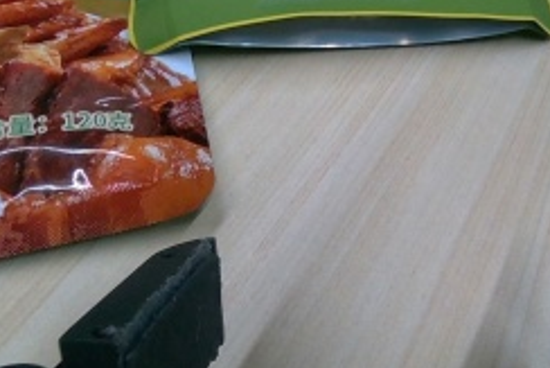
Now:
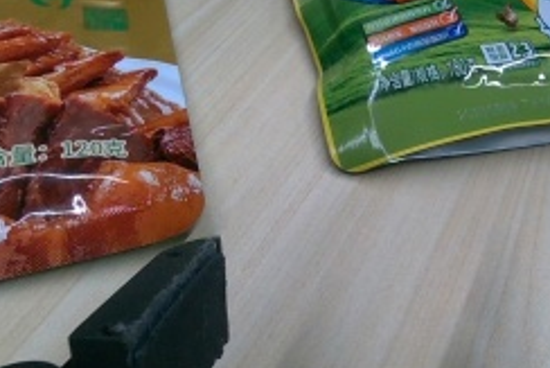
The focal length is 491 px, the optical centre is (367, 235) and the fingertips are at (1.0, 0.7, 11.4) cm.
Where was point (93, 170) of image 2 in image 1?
[96, 144]
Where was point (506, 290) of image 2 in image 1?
[538, 278]
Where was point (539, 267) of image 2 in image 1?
out of view
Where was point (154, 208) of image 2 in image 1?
[161, 185]
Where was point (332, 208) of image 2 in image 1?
[351, 188]
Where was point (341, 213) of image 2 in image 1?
[361, 193]
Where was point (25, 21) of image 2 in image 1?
out of view
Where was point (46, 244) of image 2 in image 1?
[45, 222]
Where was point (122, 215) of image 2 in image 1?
[127, 192]
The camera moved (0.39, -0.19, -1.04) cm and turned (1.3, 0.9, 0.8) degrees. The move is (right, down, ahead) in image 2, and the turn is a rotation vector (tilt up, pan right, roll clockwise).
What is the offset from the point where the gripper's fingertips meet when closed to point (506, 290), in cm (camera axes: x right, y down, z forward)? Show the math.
Same point in image 1: (538, 278)
Lens distortion: small
With the camera's turn undone = (538, 278) rotated by (-1.3, -0.9, -0.8) degrees = (530, 287)
Parallax in x = 530 - 506 = 24 px
Pixels from centre = 530 - 367 = 163 px
Depth = (focal length * move right - pixels from centre * move ahead) / parallax = (491 * 0.39 - 163 * (-1.04)) / 24 = (191.49 - (-169.52)) / 24 = 361.01 / 24 = 15.0 cm
Right of the camera = (x - centre x) * depth / focal length = (506 - 367) * 15.0 / 491 = 4.2 cm
Down from the camera = (y - centre y) * depth / focal length = (290 - 235) * 15.0 / 491 = 1.7 cm
From the fingertips = (right, down, depth) - fingertips = (4.2, 1.7, 15.0) - (1.0, 0.7, 11.4) = (3.2, 1.0, 3.6) cm
If I closed now, would that point be between the fingertips? no
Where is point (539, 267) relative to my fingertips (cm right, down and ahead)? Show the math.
Same point in image 1: out of view, so can't triangulate
Depth by eye ~ 14.7 cm
Right of the camera = (x - centre x) * depth / focal length = (539 - 367) * 14.7 / 491 = 5.1 cm
Down from the camera = (y - centre y) * depth / focal length = (267 - 235) * 14.7 / 491 = 1.0 cm
From the fingertips = (right, down, depth) - fingertips = (5.1, 1.0, 14.7) - (1.0, 0.7, 11.4) = (4.1, 0.3, 3.3) cm
If I closed now, would that point be between the fingertips? no
